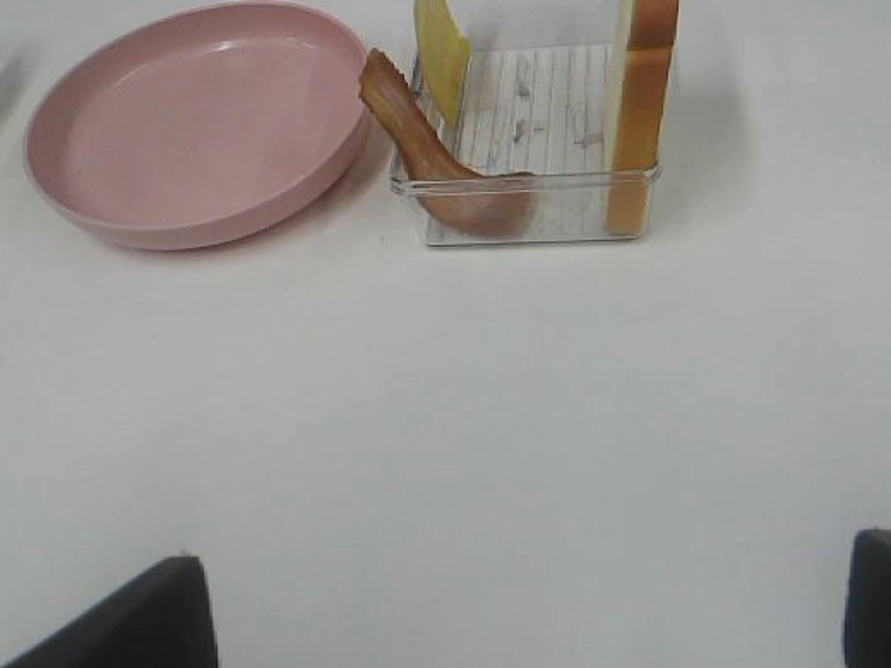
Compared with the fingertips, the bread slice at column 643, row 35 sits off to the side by 5.8 centimetres right.
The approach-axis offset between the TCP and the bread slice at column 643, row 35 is 28.0 centimetres.
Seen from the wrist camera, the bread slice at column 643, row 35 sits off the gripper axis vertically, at 7.8 centimetres up.
